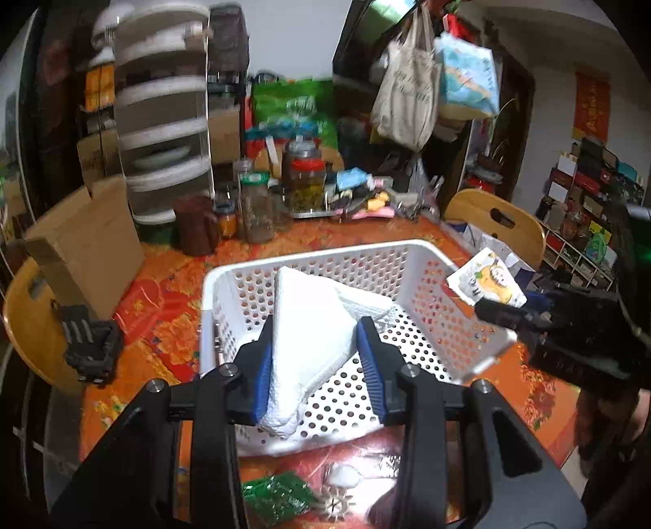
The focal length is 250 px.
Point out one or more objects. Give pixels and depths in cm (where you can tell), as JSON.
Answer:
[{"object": "green wrapper", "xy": [276, 495]}, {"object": "orange flowered tablecloth", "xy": [163, 276], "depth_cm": 43.2}, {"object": "cardboard box", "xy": [85, 248]}, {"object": "drawer tower", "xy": [163, 114], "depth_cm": 37.9}, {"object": "white perforated basket", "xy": [480, 350], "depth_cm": 24.1}, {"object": "white folded tissue pack", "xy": [309, 326], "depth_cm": 11.2}]

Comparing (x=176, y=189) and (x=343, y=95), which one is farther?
(x=343, y=95)

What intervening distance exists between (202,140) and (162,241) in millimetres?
261

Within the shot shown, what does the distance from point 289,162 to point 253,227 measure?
21.3 centimetres

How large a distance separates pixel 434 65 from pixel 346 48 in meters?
0.32

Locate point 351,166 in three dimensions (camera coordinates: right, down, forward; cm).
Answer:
(16.3, -45.0, 117.3)

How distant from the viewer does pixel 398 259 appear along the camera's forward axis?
34.9 cm

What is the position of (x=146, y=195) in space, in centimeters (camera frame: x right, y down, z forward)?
(-38.9, -14.1, 45.5)

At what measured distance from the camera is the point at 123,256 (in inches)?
14.71

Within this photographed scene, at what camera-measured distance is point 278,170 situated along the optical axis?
0.97m

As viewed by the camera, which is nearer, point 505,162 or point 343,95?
point 343,95

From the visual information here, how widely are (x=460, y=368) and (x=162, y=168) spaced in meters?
0.67

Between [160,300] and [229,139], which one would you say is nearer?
[160,300]

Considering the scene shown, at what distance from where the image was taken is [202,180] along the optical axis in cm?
53.2

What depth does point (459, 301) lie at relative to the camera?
282 millimetres

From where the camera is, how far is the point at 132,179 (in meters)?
0.43

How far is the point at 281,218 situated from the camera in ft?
1.88

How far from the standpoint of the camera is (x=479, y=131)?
1.72 m
